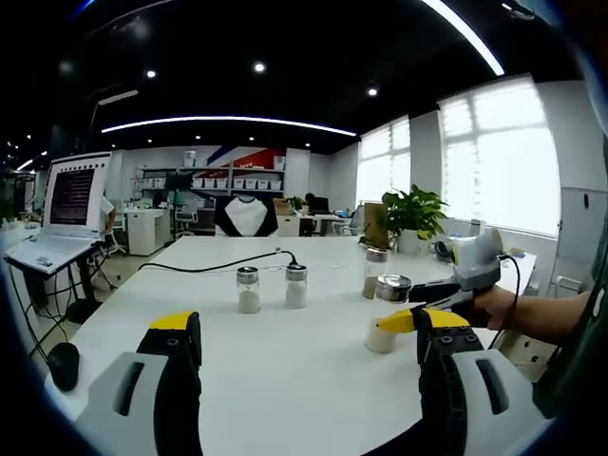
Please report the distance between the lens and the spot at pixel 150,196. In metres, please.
The depth is 4.190 m.
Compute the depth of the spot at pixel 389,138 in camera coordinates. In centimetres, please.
335.2 cm, roughly.
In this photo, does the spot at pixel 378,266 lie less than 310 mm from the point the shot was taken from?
no
